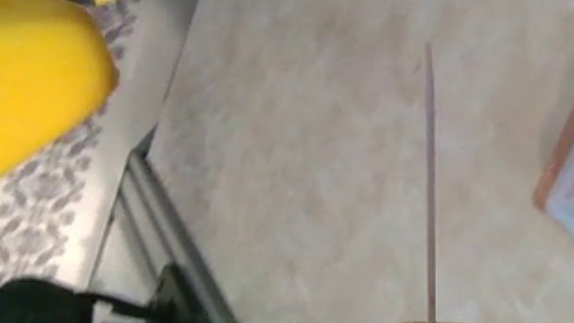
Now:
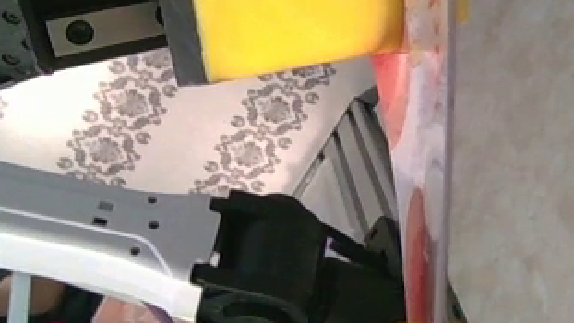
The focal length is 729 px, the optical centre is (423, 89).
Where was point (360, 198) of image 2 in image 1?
[149, 251]
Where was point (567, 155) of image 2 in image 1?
[305, 150]
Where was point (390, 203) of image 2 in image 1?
[174, 248]
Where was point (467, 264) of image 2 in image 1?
[244, 288]
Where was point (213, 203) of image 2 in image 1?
out of view
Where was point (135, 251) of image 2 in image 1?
out of view
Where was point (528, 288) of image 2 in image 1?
[294, 293]
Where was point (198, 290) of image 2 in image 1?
out of view
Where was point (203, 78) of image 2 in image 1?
moved
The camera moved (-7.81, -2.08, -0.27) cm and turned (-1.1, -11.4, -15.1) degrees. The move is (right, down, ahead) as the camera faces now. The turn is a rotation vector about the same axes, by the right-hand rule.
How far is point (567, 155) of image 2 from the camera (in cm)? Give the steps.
Same point in image 1: (305, 150)
Lens distortion: small
Without the rotation = (305, 150) rotated by (1.1, 11.4, 15.1) degrees = (440, 122)
Disparity in x = 440 - 567 = -127 px
Pixels from centre = 440 - 423 = 17 px
Depth = (focal length × move right - pixels from centre × move ahead) / disparity = (729 × (-7.81) - 17 × (-0.27)) / (-127) = (-5693.49 - (-4.59)) / (-127) = -5688.9 / (-127) = 44.8 cm
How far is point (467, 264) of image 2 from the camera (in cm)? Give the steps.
Same point in image 1: (244, 288)
Lens distortion: small
Without the rotation = (244, 288) rotated by (1.1, 11.4, 15.1) degrees = (350, 234)
Disparity in x = 350 - 467 = -117 px
Pixels from centre = 350 - 423 = -73 px
Depth = (focal length × move right - pixels from centre × move ahead) / disparity = (729 × (-7.81) - (-73) × (-0.27)) / (-117) = (-5693.49 - 19.71) / (-117) = -5713.2 / (-117) = 48.8 cm
